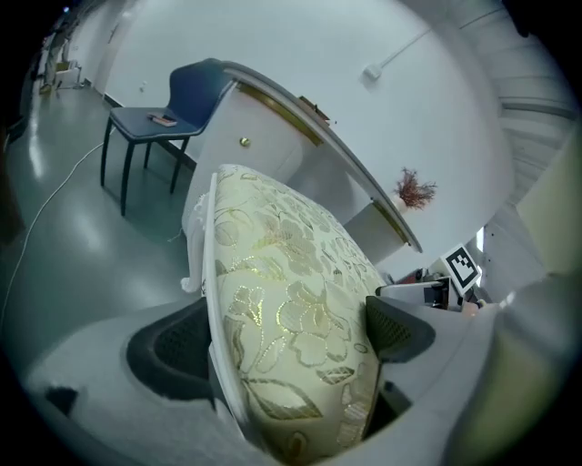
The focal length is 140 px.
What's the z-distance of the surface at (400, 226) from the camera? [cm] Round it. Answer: 48 centimetres
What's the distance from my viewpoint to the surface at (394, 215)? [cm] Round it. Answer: 45 centimetres
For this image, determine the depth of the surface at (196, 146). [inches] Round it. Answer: 33 inches
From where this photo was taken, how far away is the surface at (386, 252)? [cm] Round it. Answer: 59 centimetres
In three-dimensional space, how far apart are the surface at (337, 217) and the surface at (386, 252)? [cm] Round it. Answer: 49 centimetres
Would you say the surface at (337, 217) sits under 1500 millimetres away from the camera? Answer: Yes
